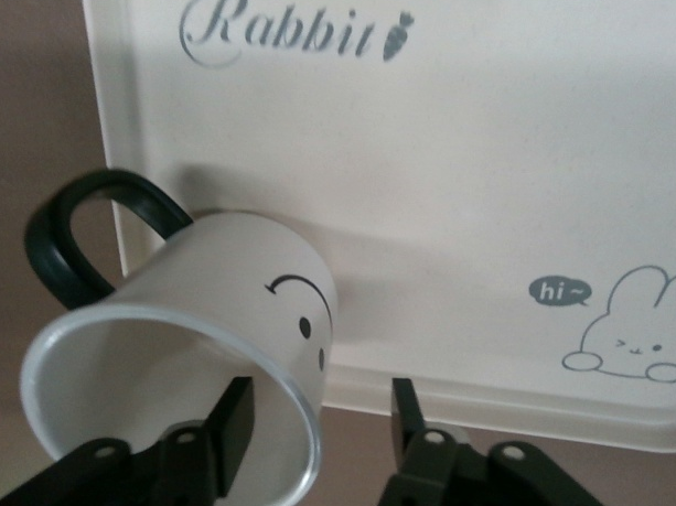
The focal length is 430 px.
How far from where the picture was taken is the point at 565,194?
174mm

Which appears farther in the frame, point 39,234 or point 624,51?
point 624,51

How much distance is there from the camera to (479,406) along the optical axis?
22.7 cm

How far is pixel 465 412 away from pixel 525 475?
0.14 meters

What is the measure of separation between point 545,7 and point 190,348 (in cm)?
20.0

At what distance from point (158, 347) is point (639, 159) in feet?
0.69

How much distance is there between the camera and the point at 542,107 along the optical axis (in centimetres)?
16.0

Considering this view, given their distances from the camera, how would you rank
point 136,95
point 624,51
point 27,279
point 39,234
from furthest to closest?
point 27,279 → point 136,95 → point 624,51 → point 39,234

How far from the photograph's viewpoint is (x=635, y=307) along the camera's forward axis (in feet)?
0.63

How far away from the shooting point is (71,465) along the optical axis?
0.10 m

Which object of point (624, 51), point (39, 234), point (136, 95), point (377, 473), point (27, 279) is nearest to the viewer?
point (39, 234)

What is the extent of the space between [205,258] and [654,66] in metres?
0.17

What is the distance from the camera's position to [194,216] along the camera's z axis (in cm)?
19.6

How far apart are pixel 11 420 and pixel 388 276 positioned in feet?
0.86

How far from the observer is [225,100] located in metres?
0.17

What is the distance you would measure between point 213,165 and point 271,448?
118 millimetres

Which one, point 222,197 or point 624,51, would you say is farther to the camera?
point 222,197

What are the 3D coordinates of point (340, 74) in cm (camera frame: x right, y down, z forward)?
(0.1, -6.8, 16.3)

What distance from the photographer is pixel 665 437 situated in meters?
0.22

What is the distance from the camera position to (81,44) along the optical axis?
17.1 cm

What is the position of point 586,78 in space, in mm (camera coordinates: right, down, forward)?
(91, -64, 154)

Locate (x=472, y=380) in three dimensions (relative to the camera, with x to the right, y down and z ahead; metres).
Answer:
(0.070, 0.067, 0.221)

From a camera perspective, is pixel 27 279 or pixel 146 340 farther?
pixel 27 279
